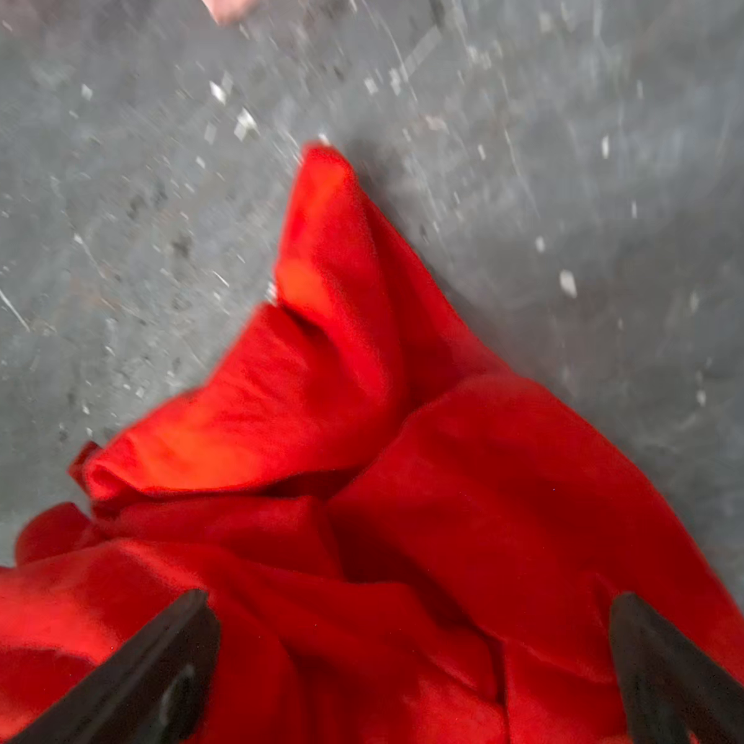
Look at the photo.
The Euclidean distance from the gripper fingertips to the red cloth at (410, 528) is 2.6 centimetres.
